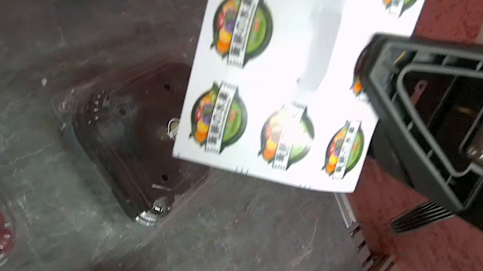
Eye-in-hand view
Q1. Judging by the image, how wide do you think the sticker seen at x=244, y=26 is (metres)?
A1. Looks like 0.02 m.

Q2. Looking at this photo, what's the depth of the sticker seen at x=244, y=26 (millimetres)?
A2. Estimated at 115 mm.

